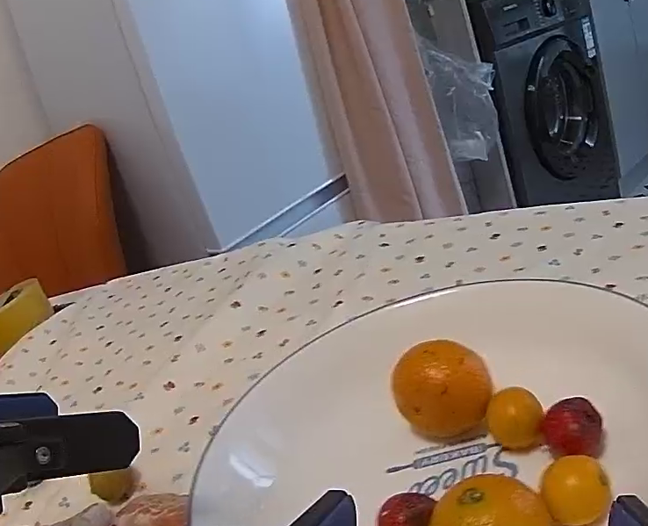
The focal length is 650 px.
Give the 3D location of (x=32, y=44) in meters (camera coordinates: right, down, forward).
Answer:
(-0.659, -0.485, 1.288)

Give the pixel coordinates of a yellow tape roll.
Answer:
(13, 314)

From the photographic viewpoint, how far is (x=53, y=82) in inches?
50.81

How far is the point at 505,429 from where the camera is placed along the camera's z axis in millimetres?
242

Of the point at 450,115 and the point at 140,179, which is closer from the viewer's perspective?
the point at 140,179

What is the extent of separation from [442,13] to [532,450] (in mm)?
1470

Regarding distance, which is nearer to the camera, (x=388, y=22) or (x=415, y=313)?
(x=415, y=313)

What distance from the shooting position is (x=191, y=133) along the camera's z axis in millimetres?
1085

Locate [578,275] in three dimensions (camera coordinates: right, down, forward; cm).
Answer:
(14.8, 0.5, 36.4)

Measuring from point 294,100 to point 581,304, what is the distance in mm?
1024

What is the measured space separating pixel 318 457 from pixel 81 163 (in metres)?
1.048

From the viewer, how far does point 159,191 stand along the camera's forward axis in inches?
45.87

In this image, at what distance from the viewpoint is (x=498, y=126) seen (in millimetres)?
1611

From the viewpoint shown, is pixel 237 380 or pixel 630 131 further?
pixel 630 131

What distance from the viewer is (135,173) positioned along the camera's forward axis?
119.2 centimetres

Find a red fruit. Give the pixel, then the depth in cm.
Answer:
(572, 426), 22.0 cm

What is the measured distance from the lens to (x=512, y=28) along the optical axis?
1.604 meters

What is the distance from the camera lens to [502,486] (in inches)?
7.55

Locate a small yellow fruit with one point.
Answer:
(514,417)

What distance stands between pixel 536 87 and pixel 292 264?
1.397 m

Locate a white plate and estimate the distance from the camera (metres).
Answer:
(636, 331), 0.244 metres
